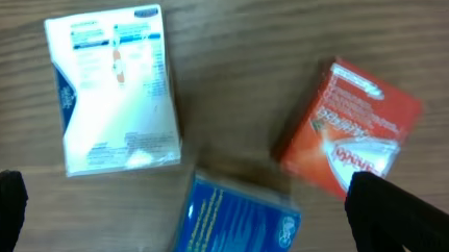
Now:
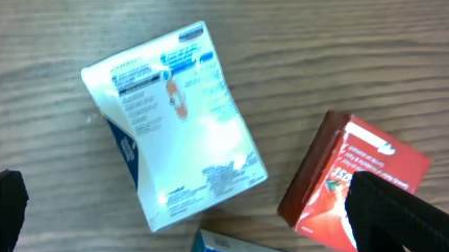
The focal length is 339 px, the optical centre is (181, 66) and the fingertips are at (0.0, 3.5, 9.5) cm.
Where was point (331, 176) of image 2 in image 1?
[315, 115]
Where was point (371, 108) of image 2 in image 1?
[366, 55]
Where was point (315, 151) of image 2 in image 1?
[305, 96]
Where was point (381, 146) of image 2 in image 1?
[371, 90]
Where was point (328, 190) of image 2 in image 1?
[313, 129]
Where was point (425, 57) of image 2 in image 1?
[426, 4]
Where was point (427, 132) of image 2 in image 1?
[426, 80]
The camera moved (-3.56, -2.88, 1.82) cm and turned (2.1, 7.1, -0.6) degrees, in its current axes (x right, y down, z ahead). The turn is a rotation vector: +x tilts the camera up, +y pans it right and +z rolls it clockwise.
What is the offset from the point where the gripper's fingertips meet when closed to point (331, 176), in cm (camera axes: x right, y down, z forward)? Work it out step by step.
Same point in image 1: (315, 115)
Lens distortion: small
Without the rotation = (315, 115) rotated by (-2.1, -7.1, 0.6) degrees = (269, 127)
Parallax in x = 269 − 331 = -62 px
Pixels from centre = 269 − 181 = 88 px
Depth = (focal length × move right − pixels from centre × move ahead) ÷ parallax = (339 × (-3.56) − 88 × 1.82) ÷ (-62) = (-1206.84 − 160.16) ÷ (-62) = -1367 ÷ (-62) = 22.0 cm
Right of the camera = (x − centre x) × depth ÷ focal length = (331 − 181) × 22.0 ÷ 339 = 9.7 cm
Down from the camera = (y − centre y) × depth ÷ focal length = (176 − 66) × 22.0 ÷ 339 = 7.1 cm
Offset = (right, down, depth) − fingertips = (9.7, 7.1, 22.0) − (0.0, 3.5, 9.5) = (9.7, 3.6, 12.5) cm
Between the fingers? no
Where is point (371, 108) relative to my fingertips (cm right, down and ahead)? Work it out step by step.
Same point in image 1: (366, 55)
Lens distortion: small
Without the rotation = (366, 55) rotated by (-2.1, -7.1, 0.6) degrees = (315, 69)
Parallax in x = 315 − 371 = -56 px
Pixels from centre = 315 − 181 = 134 px
Depth = (focal length × move right − pixels from centre × move ahead) ÷ parallax = (339 × (-3.56) − 134 × 1.82) ÷ (-56) = (-1206.84 − 243.88) ÷ (-56) = -1450.72 ÷ (-56) = 25.9 cm
Right of the camera = (x − centre x) × depth ÷ focal length = (371 − 181) × 25.9 ÷ 339 = 14.5 cm
Down from the camera = (y − centre y) × depth ÷ focal length = (108 − 66) × 25.9 ÷ 339 = 3.2 cm
Offset = (right, down, depth) − fingertips = (14.5, 3.2, 25.9) − (0.0, 3.5, 9.5) = (14.5, -0.3, 16.4) cm
Between the fingers? no
